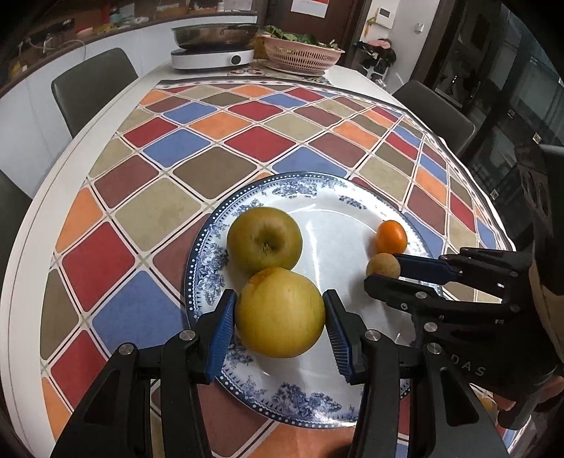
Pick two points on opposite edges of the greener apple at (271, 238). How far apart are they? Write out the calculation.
Physical size ≈ 4.7 cm
Endpoints: (226, 245), (301, 234)
Size in the image = sqrt((301 - 226)^2 + (245 - 234)^2) = 76 px
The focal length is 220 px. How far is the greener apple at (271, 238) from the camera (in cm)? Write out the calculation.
Distance = focal length * physical size / size in the image = 220 * 4.7 / 76 = 13.6 cm
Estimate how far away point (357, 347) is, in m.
0.072
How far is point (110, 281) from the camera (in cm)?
13.3
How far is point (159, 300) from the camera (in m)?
0.136
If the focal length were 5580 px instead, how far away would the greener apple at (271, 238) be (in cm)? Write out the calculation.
Distance = focal length * physical size / size in the image = 5580 * 4.7 / 76 = 345.1 cm
